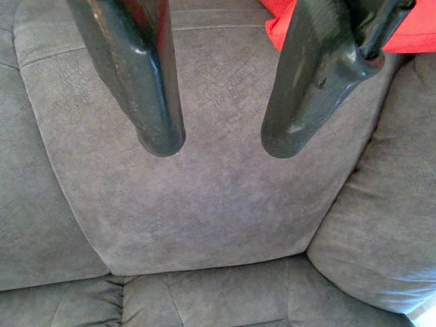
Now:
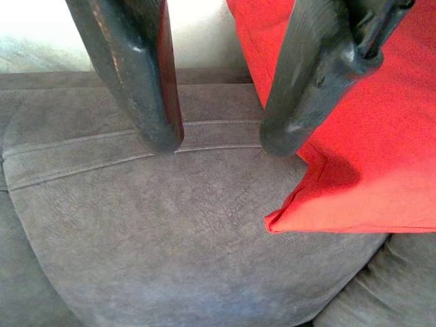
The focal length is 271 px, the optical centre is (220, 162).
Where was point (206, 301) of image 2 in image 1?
[207, 197]
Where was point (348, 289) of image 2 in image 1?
[340, 198]
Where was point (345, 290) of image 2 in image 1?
[337, 200]
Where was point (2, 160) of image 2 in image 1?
[13, 37]
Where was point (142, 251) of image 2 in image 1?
hidden
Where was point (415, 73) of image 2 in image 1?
out of view
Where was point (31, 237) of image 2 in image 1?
[42, 116]
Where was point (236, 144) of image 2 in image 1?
[235, 22]
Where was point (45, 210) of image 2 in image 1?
[56, 83]
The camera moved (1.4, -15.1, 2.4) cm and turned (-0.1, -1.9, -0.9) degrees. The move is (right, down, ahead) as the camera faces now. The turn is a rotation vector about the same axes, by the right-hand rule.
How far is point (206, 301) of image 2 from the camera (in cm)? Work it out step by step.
In image 1: (207, 197)
Lens distortion: small
With the camera's turn undone = (207, 197) rotated by (0.1, 1.9, 0.9) degrees = (215, 196)
Shift in y = 196 - 301 = -105 px
Pixels from centre = 196 - 162 = 34 px
Depth = (focal length * move down - pixels from centre * move ahead) / shift = (271 * (-15.1) - 34 * 2.4) / (-105) = (-4092.1 - 81.6) / (-105) = -4173.7 / (-105) = 39.7 cm
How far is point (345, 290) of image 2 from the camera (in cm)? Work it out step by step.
In image 1: (337, 200)
Lens distortion: small
With the camera's turn undone = (337, 200) rotated by (0.1, 1.9, 0.9) degrees = (347, 202)
Shift in y = 202 - 290 = -88 px
Pixels from centre = 202 - 162 = 40 px
Depth = (focal length * move down - pixels from centre * move ahead) / shift = (271 * (-15.1) - 40 * 2.4) / (-88) = (-4092.1 - 96) / (-88) = -4188.1 / (-88) = 47.6 cm
